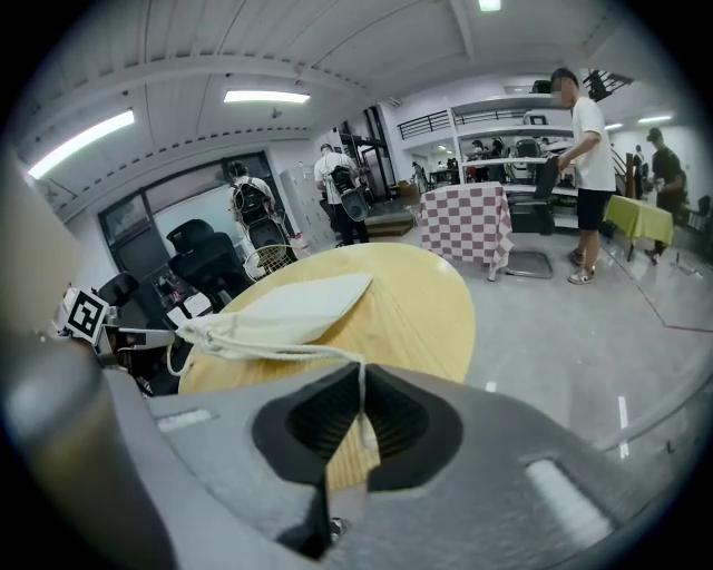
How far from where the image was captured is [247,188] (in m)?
1.425

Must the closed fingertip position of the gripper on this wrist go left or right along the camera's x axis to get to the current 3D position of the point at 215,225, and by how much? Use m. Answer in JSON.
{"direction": "left", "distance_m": 2.934}

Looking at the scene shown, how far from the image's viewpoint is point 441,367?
156 mm

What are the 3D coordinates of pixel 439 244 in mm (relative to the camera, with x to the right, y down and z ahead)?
(711, -315, 1414)

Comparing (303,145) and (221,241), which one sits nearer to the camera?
(221,241)

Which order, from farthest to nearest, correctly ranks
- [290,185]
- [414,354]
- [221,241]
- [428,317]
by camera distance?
[290,185]
[221,241]
[428,317]
[414,354]

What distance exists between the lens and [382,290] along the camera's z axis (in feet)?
0.994

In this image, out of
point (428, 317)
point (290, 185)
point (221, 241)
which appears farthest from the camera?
point (290, 185)

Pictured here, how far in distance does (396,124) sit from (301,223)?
609.1 cm

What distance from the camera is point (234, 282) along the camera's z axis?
107.9cm

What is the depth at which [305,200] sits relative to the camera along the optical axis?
346.2 cm

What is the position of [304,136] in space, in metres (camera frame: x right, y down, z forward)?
(-1.462, -3.779, 3.543)

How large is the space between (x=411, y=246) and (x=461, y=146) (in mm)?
3027

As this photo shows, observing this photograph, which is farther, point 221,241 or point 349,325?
point 221,241

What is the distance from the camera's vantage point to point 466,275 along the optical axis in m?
1.470

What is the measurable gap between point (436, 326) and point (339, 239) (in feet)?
13.469

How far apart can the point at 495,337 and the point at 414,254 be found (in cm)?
95.6

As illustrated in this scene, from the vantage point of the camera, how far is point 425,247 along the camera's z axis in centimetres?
150.6

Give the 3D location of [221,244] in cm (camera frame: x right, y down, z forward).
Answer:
(-88.0, -22.2, 88.1)

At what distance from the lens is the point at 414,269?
0.330 metres

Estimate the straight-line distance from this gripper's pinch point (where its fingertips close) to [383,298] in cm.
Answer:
18.0

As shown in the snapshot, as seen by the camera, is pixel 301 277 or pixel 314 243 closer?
pixel 301 277

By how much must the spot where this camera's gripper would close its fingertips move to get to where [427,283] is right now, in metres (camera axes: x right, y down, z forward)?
(0.124, -0.046, 0.176)

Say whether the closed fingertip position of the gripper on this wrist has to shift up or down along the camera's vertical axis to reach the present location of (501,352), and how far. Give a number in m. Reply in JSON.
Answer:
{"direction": "down", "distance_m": 0.374}

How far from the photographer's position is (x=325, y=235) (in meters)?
4.019

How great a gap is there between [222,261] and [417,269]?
1.207 m

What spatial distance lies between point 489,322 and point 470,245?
2.112 feet
